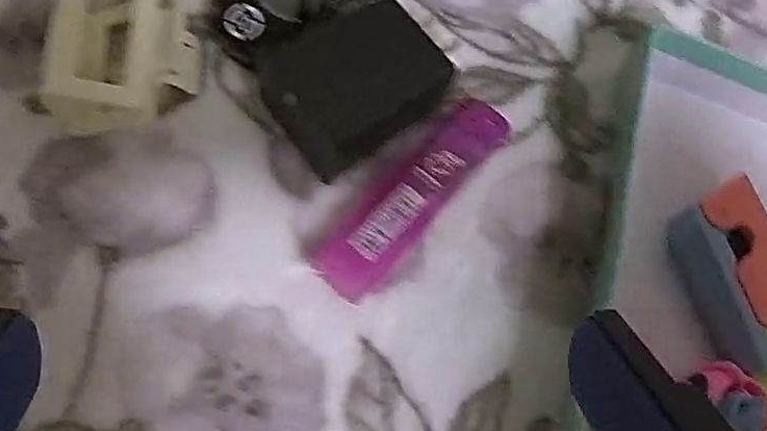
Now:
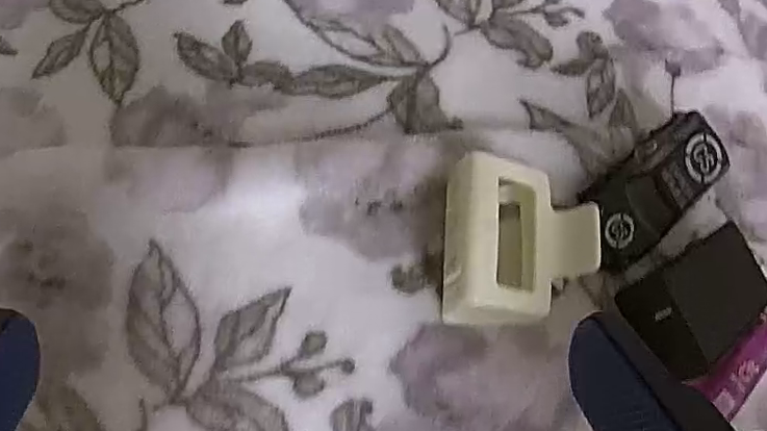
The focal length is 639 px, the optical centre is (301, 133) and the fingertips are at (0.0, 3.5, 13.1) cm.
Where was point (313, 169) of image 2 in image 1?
out of view
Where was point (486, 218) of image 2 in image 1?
[67, 20]
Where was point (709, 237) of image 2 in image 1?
[352, 14]
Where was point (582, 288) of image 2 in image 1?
[221, 91]
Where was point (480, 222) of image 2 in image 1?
[60, 24]
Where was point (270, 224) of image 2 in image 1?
out of view
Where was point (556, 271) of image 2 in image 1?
[154, 64]
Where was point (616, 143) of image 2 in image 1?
out of view
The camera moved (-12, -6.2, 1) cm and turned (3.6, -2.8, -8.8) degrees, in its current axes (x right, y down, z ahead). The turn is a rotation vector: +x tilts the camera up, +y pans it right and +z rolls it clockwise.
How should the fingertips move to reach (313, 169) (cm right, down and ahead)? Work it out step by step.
Same point in image 1: out of view, so can't triangulate
Depth ≈ 21.9 cm
Right of the camera = (x − centre x) × depth / focal length = (313 − 301) × 21.9 / 639 = 0.4 cm
Down from the camera = (y − centre y) × depth / focal length = (169 − 133) × 21.9 / 639 = 1.2 cm
Offset = (right, down, depth) − fingertips = (0.4, 1.2, 21.9) − (0.0, 3.5, 13.1) = (0.4, -2.3, 8.8) cm
Between the fingers? no
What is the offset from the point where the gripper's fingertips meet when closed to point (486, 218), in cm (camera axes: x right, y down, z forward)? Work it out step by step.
Same point in image 1: (67, 20)
Lens distortion: small
Corrected for the turn = (67, 20) rotated by (-3.6, 2.8, 8.8) degrees = (120, 31)
Parallax in x = 120 − 486 = -366 px
Pixels from centre = 120 − 301 = -181 px
Depth = (focal length × move right − pixels from centre × move ahead) / parallax = (639 × (-12) − (-181) × 1) / (-366) = (-7668 − (-181)) / (-366) = -7487 / (-366) = 20.5 cm
Right of the camera ≈ 6.2 cm
Down from the camera ≈ 2.8 cm
Offset = (right, down, depth) − fingertips = (6.2, 2.8, 20.5) − (0.0, 3.5, 13.1) = (6.2, -0.7, 7.4) cm
Between the fingers? no
